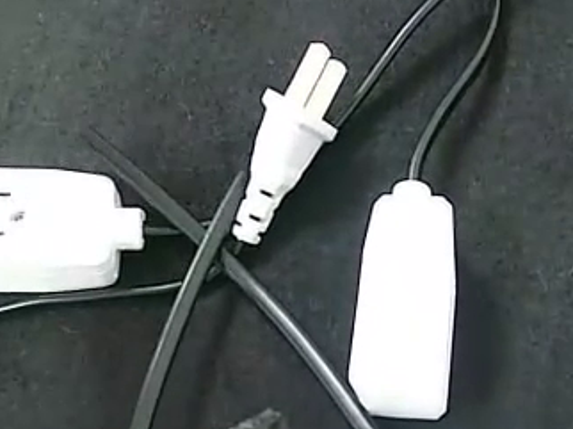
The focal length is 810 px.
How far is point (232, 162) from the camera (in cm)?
23.0
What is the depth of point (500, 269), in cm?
20.5
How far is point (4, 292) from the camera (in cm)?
23.0
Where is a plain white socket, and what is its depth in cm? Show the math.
Location: (408, 298)
Opposite edges: (396, 417), (415, 181)
Size in pixels = √((415 − 396)² + (417 − 181)²) = 237 px
Actual size ≈ 5.7 cm
Depth = focal length × actual size / size in pixels = 810 × 5.7 / 237 = 19.5 cm
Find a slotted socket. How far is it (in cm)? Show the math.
Location: (25, 230)
Opposite edges: (29, 168), (29, 292)
Size in pixels = 292 − 168 = 124 px
Actual size ≈ 3.4 cm
Depth = focal length × actual size / size in pixels = 810 × 3.4 / 124 = 22.2 cm
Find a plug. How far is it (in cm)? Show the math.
Location: (285, 139)
Opposite edges: (276, 211), (315, 43)
Size in pixels = √((315 − 276)² + (211 − 43)²) = 172 px
Actual size ≈ 4.6 cm
Depth = focal length × actual size / size in pixels = 810 × 4.6 / 172 = 21.7 cm
